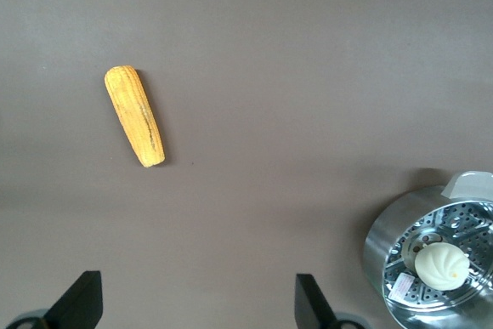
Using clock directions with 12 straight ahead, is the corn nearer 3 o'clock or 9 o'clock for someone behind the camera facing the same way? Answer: 9 o'clock
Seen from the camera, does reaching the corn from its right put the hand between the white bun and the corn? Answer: Yes
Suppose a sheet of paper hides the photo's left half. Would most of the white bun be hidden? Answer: No
